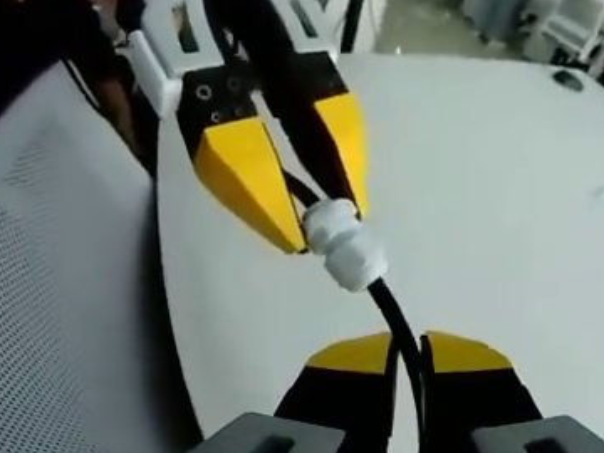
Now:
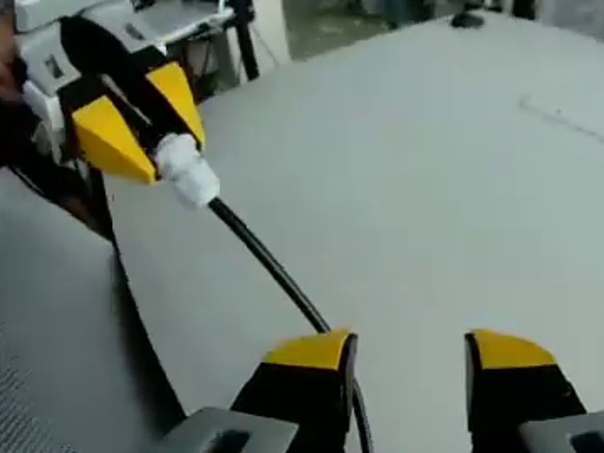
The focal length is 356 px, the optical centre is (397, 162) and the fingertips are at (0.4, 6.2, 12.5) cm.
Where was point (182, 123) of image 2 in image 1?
[345, 184]
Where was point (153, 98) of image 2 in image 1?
[318, 142]
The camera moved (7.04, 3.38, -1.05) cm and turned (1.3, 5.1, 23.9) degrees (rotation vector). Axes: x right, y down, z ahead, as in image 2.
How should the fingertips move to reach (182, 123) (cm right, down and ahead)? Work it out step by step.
Match in image 1: (345, 184)
Lens distortion: too large to triangulate
Estimated depth ≈ 14.0 cm
Right of the camera ≈ -9.8 cm
Down from the camera ≈ -1.8 cm
Offset = (right, down, depth) - fingertips = (-9.8, -1.8, 14.0) - (0.4, 6.2, 12.5) = (-10.2, -8.0, 1.5) cm
Between the fingers? no
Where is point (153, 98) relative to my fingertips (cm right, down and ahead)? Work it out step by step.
Match in image 1: (318, 142)
Lens distortion: too large to triangulate
Estimated depth ≈ 14.0 cm
Right of the camera ≈ -11.7 cm
Down from the camera ≈ -3.1 cm
Offset = (right, down, depth) - fingertips = (-11.7, -3.1, 14.0) - (0.4, 6.2, 12.5) = (-12.1, -9.3, 1.5) cm
Between the fingers? no
